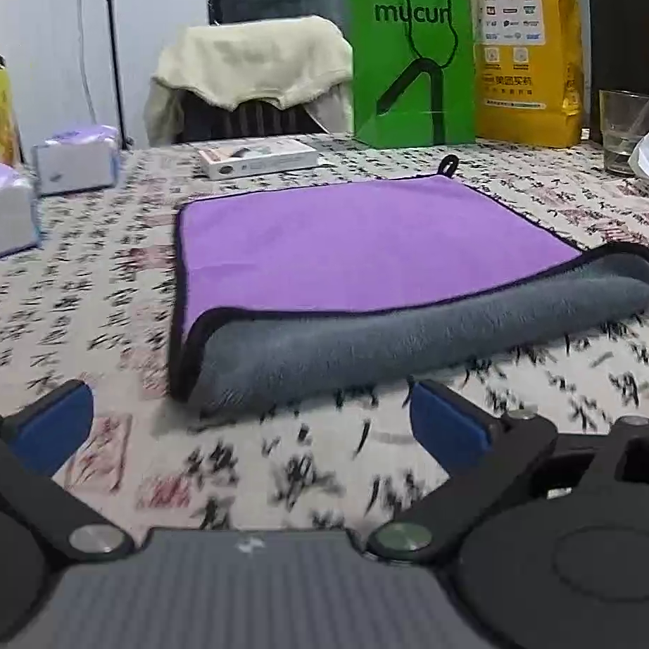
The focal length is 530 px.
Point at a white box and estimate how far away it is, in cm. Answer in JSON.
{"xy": [222, 160], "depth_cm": 59.6}
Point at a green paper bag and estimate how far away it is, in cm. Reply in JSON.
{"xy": [414, 32], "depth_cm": 67.0}
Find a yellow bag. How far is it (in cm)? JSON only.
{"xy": [531, 51], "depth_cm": 66.6}
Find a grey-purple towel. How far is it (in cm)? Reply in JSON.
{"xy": [304, 290], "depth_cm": 30.5}
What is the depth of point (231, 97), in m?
1.481
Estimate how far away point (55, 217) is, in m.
0.503
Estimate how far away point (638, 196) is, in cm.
45.6
